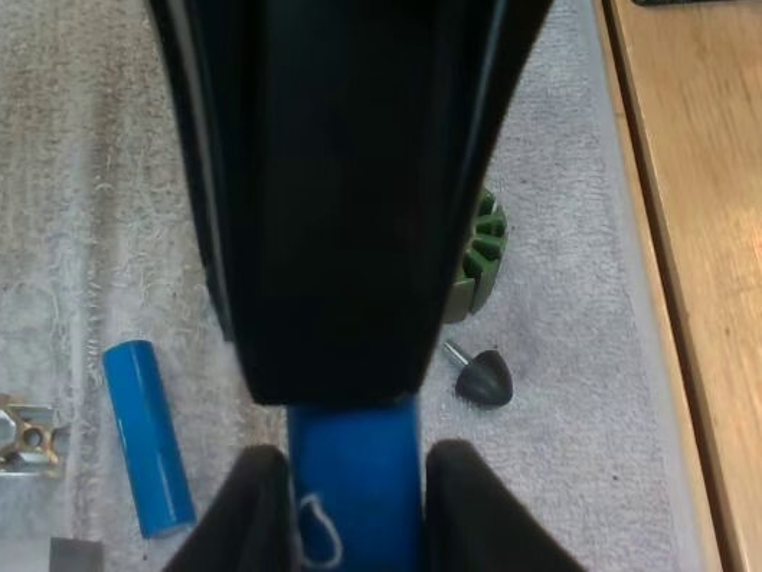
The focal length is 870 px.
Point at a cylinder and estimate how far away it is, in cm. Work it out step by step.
Pixel: (352, 458)
Endpoints: (293, 489), (420, 483)
Size in pixels = sqrt((420 - 293)**2 + (489 - 483)**2) = 127 px
True size ~ 1.4 cm
Depth = focal length * true size / size in pixels = 870 * 1.4 / 127 = 9.6 cm
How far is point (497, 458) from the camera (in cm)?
29.7
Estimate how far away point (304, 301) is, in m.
0.090
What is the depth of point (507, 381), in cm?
29.4
